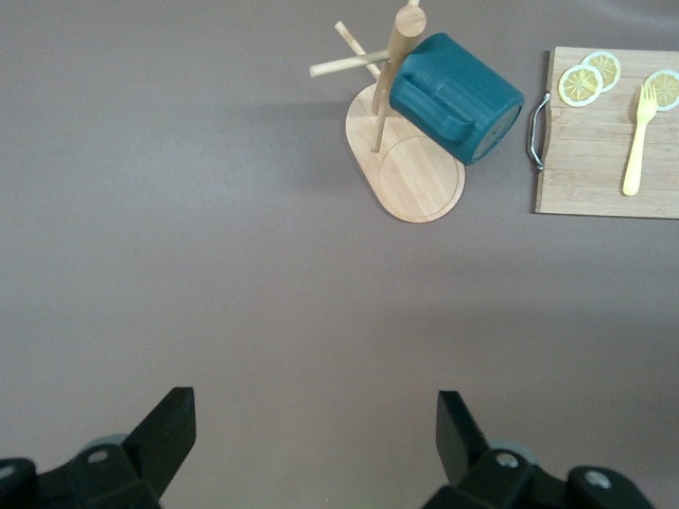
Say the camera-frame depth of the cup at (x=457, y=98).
around 33.8 cm

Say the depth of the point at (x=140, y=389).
around 66.3 cm

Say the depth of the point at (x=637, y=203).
around 61.5 cm

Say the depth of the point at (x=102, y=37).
around 59.7 cm

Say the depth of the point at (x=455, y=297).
around 64.7 cm

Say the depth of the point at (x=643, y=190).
around 61.2 cm

